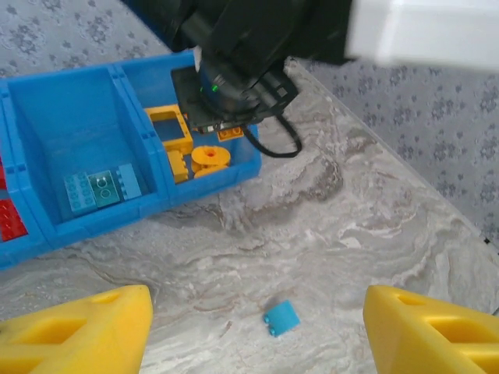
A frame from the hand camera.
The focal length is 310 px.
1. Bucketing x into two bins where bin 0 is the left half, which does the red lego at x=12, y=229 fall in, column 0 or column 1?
column 0
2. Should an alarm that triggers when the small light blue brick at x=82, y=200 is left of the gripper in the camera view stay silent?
no
